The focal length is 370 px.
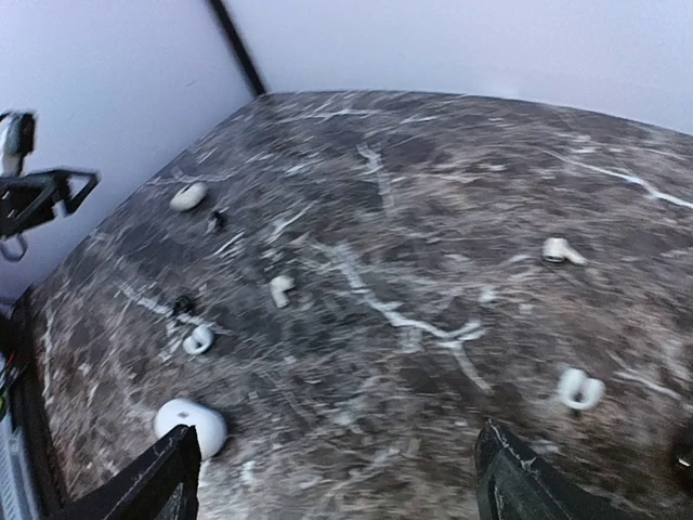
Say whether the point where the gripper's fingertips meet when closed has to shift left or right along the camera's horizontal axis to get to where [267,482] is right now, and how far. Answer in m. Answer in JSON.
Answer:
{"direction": "left", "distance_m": 0.046}

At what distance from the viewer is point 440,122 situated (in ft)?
1.490

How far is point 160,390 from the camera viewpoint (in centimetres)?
30.4

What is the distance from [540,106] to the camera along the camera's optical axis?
412 mm

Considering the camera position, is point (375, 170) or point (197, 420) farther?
point (375, 170)

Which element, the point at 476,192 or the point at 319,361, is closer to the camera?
the point at 319,361

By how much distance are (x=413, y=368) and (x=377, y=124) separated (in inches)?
14.82

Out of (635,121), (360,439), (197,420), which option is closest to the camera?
(360,439)

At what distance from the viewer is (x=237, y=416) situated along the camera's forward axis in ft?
0.856

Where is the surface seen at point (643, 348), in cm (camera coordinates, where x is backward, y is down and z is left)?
(-18.4, 5.8, -20.5)

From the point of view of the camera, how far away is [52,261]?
0.628 m

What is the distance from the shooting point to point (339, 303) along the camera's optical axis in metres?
0.305

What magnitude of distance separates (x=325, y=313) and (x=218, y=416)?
0.120m

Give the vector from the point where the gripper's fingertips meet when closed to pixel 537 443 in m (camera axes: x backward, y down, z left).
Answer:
(-0.084, 0.055, -0.118)

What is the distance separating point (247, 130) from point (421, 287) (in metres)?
0.533

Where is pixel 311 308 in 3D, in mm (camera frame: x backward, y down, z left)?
(-312, 40, 21)

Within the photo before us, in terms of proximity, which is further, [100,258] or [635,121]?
[100,258]

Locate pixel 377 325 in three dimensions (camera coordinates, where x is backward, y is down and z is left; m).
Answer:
(-0.278, 0.049, -0.031)

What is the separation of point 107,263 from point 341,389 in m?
0.461

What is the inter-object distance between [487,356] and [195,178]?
0.553 metres

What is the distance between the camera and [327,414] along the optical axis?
24.1 centimetres

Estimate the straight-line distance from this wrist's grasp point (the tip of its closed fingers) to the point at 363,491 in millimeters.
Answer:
136

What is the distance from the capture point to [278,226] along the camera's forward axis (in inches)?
16.19

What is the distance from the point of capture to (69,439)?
293 mm

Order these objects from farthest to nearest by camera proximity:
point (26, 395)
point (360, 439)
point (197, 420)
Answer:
1. point (26, 395)
2. point (197, 420)
3. point (360, 439)

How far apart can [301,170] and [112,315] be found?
31.6 cm

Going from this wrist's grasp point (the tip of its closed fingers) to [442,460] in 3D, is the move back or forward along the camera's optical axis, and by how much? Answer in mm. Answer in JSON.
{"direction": "forward", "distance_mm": 100}
